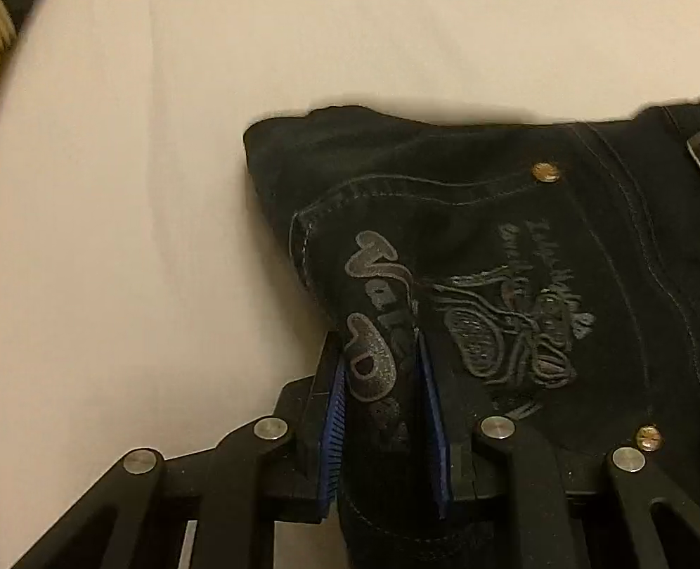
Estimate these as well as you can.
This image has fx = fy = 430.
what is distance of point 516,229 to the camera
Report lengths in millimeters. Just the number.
170
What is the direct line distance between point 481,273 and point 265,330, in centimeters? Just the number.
9.8
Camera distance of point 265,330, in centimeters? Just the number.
19.3
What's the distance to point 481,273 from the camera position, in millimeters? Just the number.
163
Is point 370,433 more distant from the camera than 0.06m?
yes
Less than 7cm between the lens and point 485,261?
no
